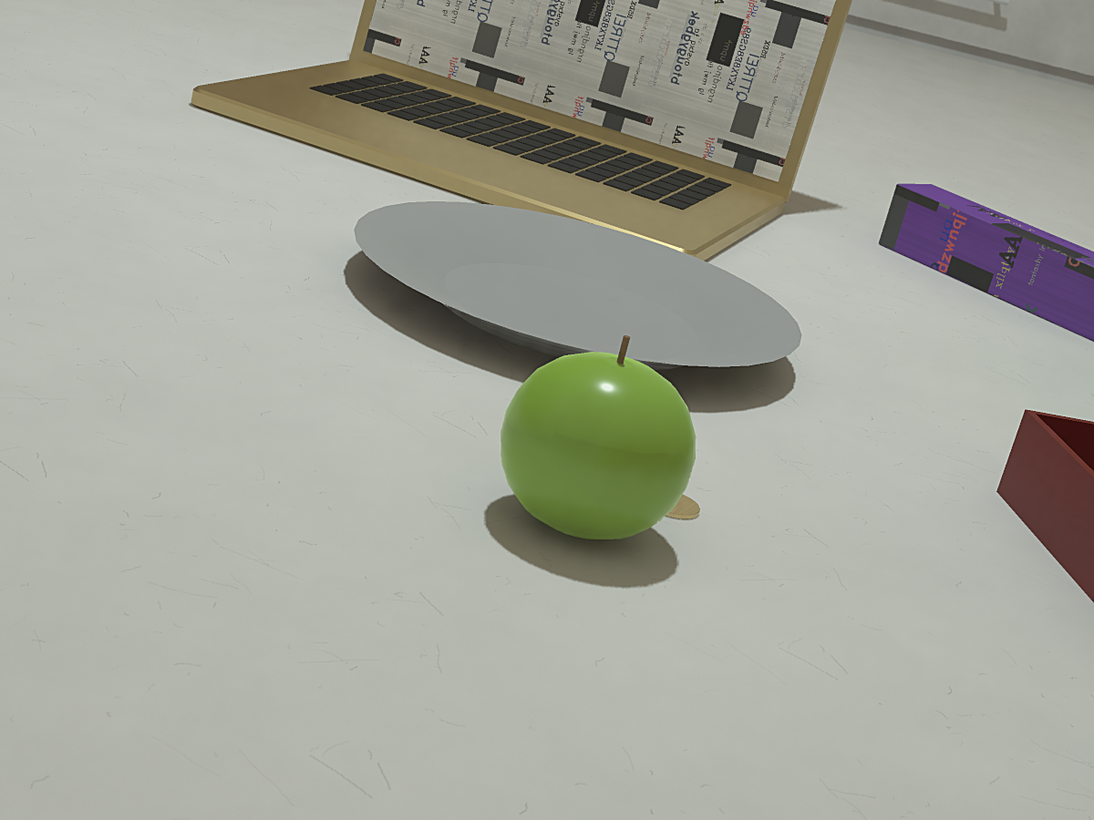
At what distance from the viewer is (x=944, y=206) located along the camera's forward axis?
1.228 m

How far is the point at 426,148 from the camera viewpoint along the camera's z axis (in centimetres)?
116.4

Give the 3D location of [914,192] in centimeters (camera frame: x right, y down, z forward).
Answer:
(24.0, -14.2, 124.3)

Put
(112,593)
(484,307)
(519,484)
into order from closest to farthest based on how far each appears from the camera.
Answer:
1. (112,593)
2. (519,484)
3. (484,307)

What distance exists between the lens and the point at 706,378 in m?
0.909

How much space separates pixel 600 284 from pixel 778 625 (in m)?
0.368

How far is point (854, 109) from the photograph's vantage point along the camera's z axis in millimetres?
1774

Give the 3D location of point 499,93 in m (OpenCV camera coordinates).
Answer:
(-0.033, -0.221, 1.333)

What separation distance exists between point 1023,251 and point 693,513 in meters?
0.527

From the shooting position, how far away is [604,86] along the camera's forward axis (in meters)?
1.308

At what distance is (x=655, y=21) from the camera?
4.239 ft

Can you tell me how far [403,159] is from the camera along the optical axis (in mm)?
1129

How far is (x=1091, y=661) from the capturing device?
0.703 metres

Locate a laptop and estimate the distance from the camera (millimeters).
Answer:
(572, 106), 1317 millimeters

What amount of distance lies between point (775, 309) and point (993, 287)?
28.2cm

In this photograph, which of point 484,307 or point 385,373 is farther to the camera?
point 484,307

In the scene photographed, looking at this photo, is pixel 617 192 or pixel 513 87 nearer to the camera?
pixel 617 192

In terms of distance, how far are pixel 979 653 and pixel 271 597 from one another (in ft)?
0.850
